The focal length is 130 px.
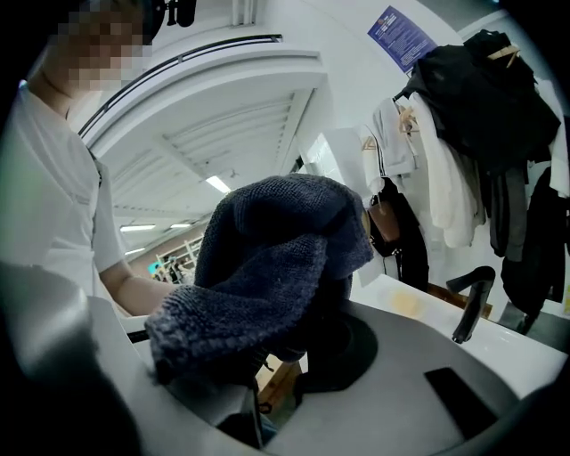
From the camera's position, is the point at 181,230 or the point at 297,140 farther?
the point at 181,230

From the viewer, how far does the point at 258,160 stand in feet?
10.324

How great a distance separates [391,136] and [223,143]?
94.18 inches

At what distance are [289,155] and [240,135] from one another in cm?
129.4

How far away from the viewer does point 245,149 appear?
2.432 metres

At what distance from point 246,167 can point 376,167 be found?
3.247m

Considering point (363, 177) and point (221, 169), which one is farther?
point (221, 169)

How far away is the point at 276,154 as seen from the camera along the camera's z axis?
327.1 cm

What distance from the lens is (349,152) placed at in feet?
3.373

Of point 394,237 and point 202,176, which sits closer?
point 394,237

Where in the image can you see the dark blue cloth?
[267,267]

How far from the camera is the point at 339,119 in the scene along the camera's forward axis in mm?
1142

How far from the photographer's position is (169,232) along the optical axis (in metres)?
4.399

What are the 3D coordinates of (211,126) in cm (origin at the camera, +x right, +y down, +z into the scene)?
(-110.4, -138.4, 145.2)

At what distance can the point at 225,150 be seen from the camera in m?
2.178

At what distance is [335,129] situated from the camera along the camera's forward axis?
1007 mm

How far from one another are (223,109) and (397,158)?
1.917 meters

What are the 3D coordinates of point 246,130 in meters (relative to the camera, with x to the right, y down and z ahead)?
(-0.745, -1.596, 1.895)
